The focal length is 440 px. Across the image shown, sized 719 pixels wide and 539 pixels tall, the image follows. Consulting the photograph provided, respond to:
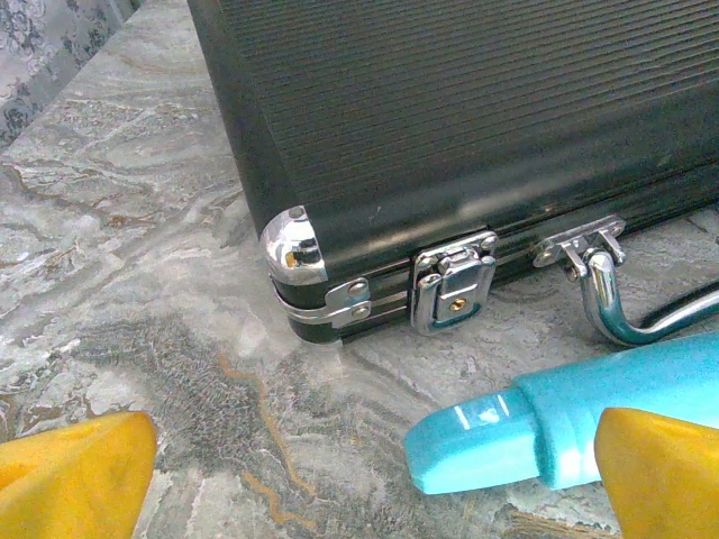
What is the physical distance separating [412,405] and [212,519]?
0.235 feet

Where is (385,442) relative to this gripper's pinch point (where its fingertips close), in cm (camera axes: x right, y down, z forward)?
(0.5, 2.1, 5.0)

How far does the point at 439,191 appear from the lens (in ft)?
0.39

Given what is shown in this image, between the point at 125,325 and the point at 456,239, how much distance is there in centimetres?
13.8

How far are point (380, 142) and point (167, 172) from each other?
0.490 feet

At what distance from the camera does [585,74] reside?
14.3 cm

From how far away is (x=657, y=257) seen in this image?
177mm

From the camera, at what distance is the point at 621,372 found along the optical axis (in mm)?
122

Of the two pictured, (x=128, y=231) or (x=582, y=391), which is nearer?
(x=582, y=391)

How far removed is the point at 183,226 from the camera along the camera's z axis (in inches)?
8.16

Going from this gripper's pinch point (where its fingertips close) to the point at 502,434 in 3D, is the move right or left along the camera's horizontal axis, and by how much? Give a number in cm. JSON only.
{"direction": "right", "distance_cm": 3.5}

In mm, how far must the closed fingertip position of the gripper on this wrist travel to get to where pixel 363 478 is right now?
54

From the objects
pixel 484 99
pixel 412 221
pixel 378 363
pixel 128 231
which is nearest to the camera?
pixel 412 221

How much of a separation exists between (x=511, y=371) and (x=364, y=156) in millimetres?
90

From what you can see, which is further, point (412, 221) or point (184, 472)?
point (184, 472)

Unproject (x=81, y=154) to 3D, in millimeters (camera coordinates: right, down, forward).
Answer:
(-160, -66, 247)

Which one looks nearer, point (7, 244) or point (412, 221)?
point (412, 221)

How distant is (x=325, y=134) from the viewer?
0.439ft

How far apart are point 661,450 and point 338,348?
0.357ft

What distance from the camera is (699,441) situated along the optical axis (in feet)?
0.24

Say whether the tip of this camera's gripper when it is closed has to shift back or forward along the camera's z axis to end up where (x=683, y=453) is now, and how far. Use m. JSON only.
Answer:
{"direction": "back", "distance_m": 0.024}

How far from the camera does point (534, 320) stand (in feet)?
0.54

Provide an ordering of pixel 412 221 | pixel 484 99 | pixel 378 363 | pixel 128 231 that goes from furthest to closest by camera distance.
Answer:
pixel 128 231 > pixel 378 363 > pixel 484 99 > pixel 412 221

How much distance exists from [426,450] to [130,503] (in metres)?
0.07

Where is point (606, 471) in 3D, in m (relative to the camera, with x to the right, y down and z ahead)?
(0.049, 0.041, 0.089)

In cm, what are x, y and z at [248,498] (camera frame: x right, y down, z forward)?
(-3.6, 7.1, 13.7)

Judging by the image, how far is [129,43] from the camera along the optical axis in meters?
0.32
